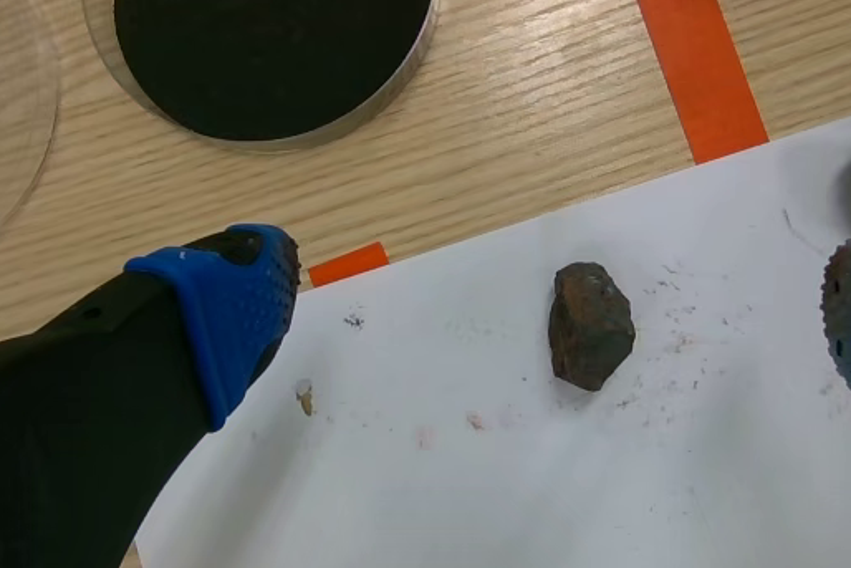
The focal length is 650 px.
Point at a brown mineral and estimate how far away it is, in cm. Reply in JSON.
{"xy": [593, 325], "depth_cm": 13.9}
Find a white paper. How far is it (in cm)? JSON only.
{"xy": [615, 539], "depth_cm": 15.7}
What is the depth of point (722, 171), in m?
0.163
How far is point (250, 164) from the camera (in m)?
0.164
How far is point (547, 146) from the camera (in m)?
0.164
